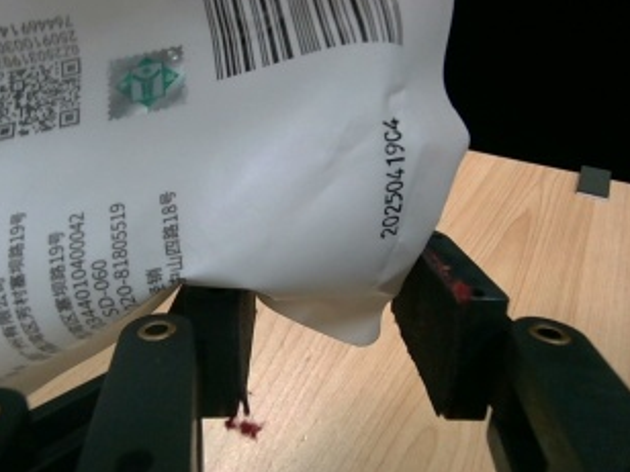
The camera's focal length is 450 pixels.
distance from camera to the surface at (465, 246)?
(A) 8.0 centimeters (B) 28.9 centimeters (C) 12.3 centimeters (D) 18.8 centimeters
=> B
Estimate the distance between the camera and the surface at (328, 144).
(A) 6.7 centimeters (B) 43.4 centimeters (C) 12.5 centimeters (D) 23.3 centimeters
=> A
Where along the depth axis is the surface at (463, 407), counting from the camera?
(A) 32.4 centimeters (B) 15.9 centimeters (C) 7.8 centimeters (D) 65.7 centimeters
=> C
